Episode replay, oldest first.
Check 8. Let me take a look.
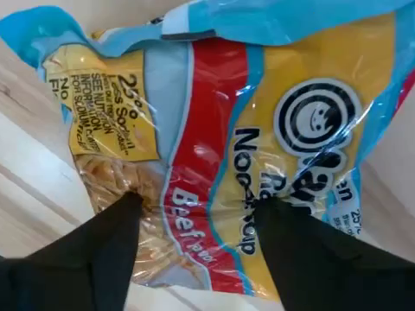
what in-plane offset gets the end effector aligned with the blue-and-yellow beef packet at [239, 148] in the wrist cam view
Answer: 1.0 cm to the right; 2.9 cm up
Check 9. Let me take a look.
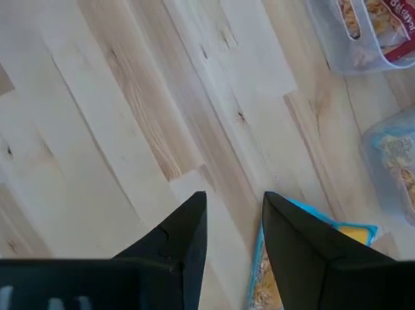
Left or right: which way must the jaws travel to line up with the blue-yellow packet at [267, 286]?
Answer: right
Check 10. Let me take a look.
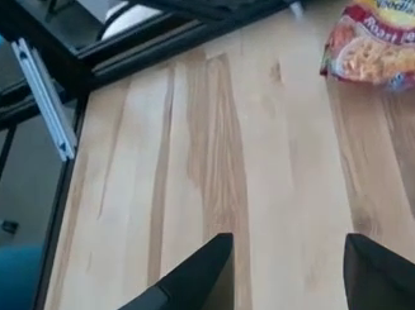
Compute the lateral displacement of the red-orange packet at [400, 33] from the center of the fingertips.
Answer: 11.0 cm to the right
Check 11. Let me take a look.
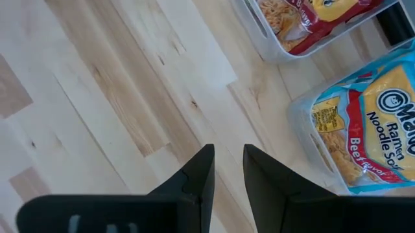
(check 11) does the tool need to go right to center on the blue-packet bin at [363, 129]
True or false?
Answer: true
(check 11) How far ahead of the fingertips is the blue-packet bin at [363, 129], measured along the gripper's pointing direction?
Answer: 10.1 cm
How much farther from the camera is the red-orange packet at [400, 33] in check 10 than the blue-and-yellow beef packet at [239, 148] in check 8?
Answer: 25.1 cm
